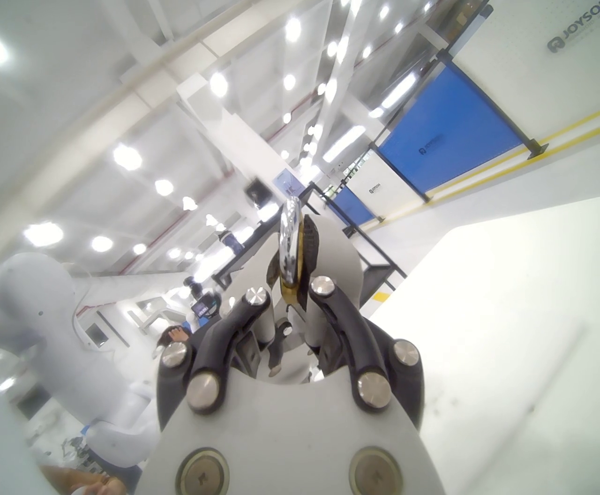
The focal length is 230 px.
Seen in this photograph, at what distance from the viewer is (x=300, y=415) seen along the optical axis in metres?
0.061

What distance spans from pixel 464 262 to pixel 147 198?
17.257 ft

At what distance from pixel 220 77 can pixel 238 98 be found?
2.048 feet

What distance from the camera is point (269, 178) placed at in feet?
10.470

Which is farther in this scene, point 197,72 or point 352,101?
point 352,101

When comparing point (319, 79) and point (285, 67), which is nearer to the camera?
point (285, 67)

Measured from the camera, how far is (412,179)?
9.739ft

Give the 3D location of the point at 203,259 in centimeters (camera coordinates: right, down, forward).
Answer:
(-268.0, 61.3, 650.8)

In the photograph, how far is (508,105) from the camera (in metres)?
1.666

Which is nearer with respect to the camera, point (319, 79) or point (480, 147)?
point (480, 147)

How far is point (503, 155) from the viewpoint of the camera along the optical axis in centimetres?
198.2

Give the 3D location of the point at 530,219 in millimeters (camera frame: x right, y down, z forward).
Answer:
(448, -37, 401)

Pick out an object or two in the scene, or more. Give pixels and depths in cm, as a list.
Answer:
- lock (288, 247): 12.9 cm

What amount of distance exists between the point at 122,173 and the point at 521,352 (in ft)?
15.601

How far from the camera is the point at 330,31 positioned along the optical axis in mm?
4107

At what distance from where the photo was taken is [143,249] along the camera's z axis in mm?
5578

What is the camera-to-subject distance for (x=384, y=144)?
285.1 centimetres

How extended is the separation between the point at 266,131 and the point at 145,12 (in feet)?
10.103
